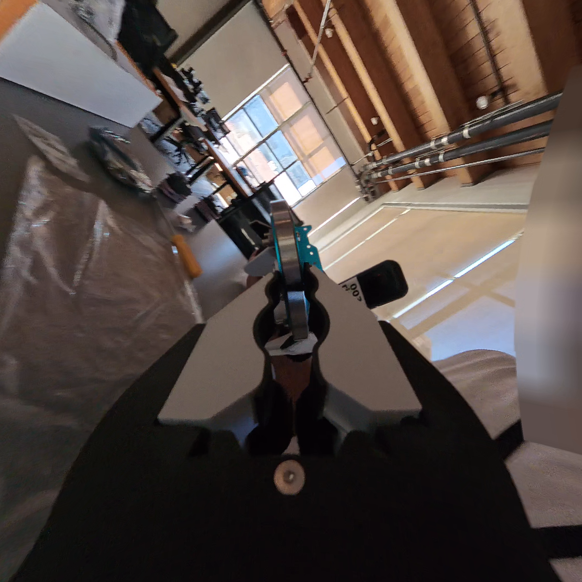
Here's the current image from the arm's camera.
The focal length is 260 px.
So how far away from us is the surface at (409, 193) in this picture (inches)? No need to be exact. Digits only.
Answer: 191
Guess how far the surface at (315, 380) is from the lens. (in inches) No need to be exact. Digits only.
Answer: 3
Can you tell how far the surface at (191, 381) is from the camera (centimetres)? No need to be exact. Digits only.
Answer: 7
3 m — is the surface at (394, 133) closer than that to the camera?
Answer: no
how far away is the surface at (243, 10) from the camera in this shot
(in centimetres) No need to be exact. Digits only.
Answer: 505
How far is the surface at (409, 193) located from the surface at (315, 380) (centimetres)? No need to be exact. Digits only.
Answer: 555
